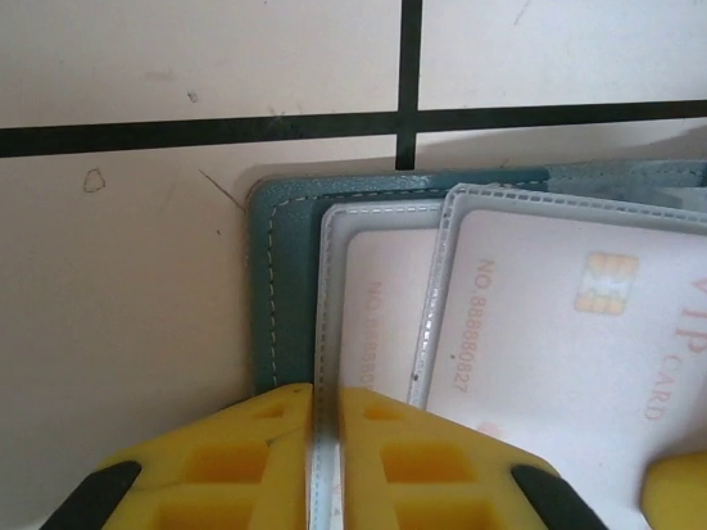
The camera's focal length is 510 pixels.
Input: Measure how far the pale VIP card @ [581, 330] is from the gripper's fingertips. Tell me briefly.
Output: Roughly 0.049 metres.
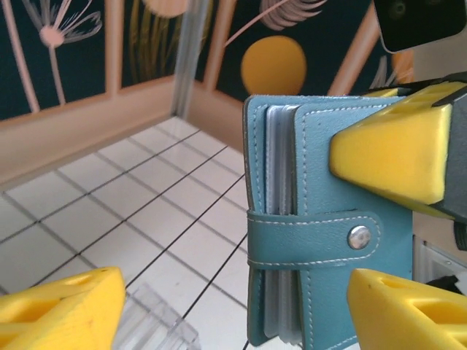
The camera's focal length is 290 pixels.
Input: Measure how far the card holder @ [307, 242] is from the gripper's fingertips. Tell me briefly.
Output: Roughly 0.031 metres.
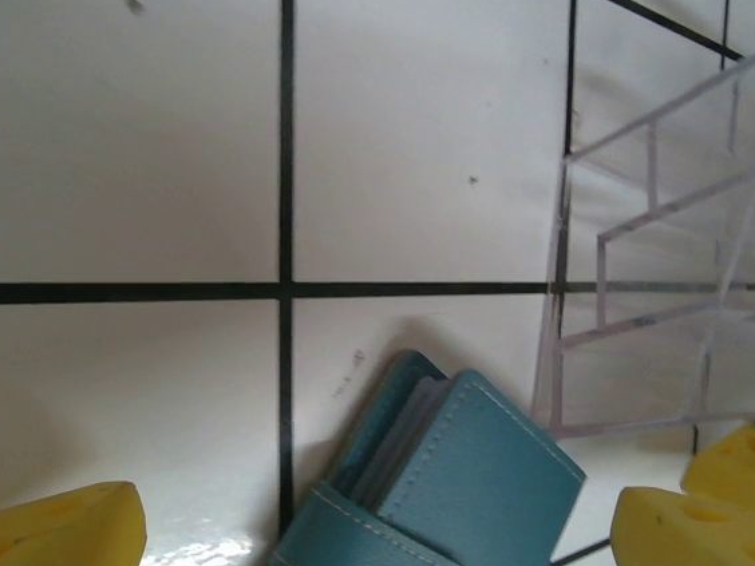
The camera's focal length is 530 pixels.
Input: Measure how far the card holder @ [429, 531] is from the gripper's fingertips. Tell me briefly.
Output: Roughly 0.040 metres.
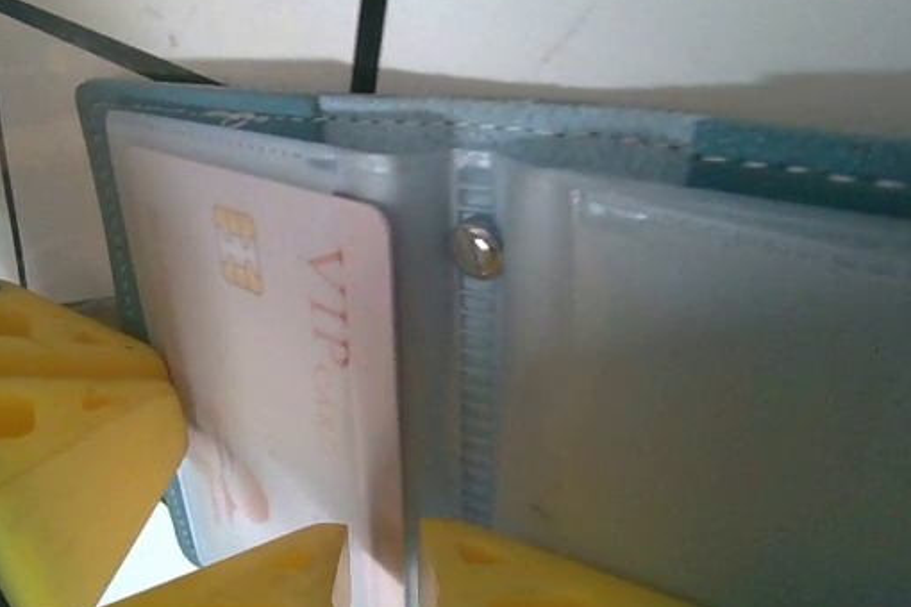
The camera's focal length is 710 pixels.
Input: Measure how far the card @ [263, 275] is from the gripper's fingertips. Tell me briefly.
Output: Roughly 0.040 metres.
